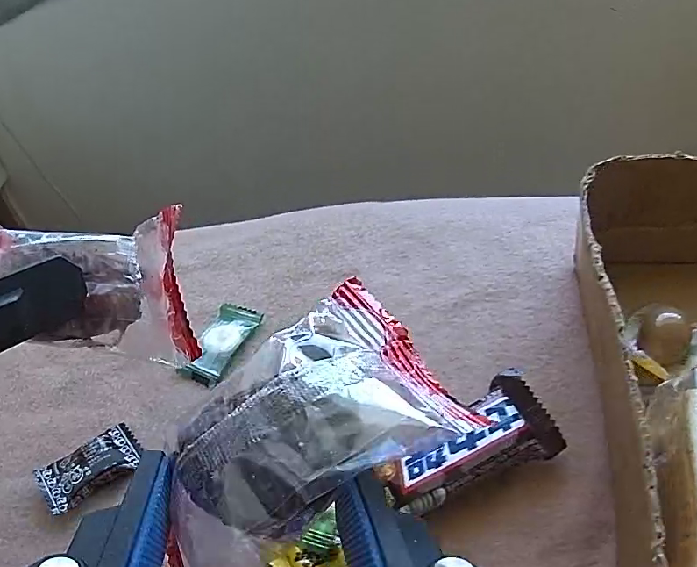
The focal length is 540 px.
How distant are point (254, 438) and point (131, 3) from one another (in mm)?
643

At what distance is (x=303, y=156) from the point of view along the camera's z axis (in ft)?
2.405

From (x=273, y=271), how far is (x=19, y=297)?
0.185 meters

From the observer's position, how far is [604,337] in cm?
19.7

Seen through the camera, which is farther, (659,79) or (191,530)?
(659,79)

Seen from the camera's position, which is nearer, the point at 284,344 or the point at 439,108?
the point at 284,344

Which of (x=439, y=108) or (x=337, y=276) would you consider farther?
(x=439, y=108)

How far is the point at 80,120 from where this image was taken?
664mm

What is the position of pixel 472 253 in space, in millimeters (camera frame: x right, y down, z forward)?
(67, -17, 284)

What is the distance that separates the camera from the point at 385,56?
638mm

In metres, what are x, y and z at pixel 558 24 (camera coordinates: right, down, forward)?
(0.282, -0.333, 0.607)

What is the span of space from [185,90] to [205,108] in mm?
36

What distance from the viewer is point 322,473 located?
0.095m

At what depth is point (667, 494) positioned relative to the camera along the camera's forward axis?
15.8 cm

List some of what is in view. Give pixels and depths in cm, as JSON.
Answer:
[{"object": "small black patterned sachet", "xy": [88, 470], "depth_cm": 20.7}, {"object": "small green sweet", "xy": [223, 343], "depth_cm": 25.8}]

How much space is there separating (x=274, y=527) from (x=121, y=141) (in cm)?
71.4

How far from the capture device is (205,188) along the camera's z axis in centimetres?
75.7

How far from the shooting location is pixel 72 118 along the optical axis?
2.164ft
